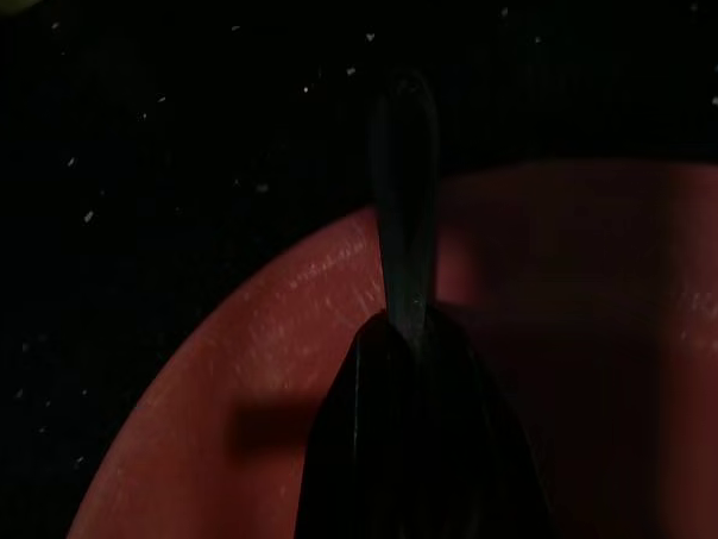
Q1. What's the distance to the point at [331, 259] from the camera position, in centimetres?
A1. About 11.6 centimetres from the camera.

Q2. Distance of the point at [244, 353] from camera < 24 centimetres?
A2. Yep

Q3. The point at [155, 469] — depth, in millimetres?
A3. I'd estimate 111 millimetres.

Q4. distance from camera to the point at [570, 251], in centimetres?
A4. Roughly 10.5 centimetres from the viewpoint.

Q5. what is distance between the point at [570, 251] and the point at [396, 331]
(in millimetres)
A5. Best guess: 43 millimetres.

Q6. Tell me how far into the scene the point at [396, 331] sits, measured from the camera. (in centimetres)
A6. It's about 9.6 centimetres away.

